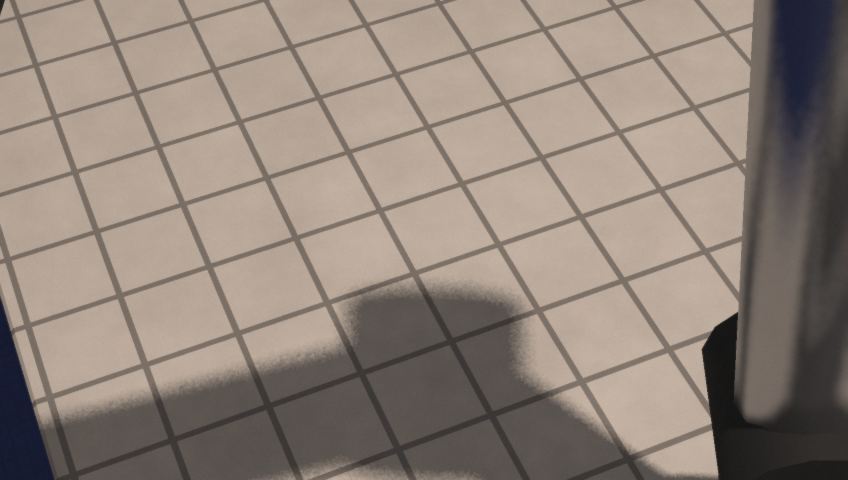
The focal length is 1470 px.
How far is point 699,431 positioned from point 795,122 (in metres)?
0.36

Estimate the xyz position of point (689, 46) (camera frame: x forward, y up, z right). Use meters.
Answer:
(0.933, 0.123, 0.169)

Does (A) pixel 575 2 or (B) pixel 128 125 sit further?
(A) pixel 575 2

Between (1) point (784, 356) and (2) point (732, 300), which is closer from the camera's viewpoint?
(1) point (784, 356)

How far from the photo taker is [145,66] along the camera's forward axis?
36.79 inches

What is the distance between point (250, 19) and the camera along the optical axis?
37.86 inches

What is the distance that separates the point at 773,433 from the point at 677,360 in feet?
0.82

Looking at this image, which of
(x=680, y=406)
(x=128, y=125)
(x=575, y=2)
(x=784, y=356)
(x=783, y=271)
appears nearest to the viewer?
(x=783, y=271)

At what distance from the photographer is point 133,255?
2.725 feet

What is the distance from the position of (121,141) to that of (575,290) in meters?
0.29

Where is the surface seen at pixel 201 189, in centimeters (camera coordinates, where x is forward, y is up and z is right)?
(86.3, 3.0, -13.1)

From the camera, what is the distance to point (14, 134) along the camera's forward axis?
2.944ft

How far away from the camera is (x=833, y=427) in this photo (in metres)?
0.51

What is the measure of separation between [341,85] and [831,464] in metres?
0.48

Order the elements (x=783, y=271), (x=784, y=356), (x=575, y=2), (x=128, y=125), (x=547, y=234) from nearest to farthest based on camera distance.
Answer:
(x=783, y=271), (x=784, y=356), (x=547, y=234), (x=128, y=125), (x=575, y=2)

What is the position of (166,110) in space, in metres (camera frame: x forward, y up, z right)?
(0.907, 0.080, -0.159)

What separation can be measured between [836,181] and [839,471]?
0.14 metres

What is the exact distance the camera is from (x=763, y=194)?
441mm

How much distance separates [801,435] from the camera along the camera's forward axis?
51.7 cm

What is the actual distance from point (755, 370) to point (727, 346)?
53 mm

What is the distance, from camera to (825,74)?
0.39m

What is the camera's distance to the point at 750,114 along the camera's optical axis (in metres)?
0.43
